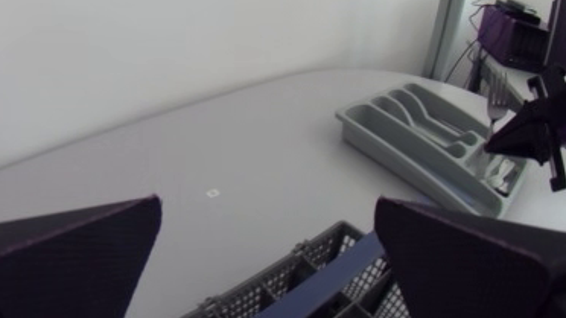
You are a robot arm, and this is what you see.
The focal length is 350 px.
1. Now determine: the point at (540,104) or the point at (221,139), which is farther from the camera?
Between the point at (540,104) and the point at (221,139), the object deeper in the scene is the point at (221,139).
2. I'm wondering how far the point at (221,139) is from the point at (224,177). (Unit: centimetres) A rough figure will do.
The straight-line distance between the point at (224,177) and the point at (221,139) is 11 cm.
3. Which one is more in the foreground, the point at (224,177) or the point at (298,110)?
Between the point at (298,110) and the point at (224,177), the nearer to the camera turns out to be the point at (224,177).
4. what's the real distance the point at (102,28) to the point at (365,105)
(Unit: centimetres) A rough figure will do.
Straight-line distance, the point at (102,28) to the point at (365,105): 52 cm.
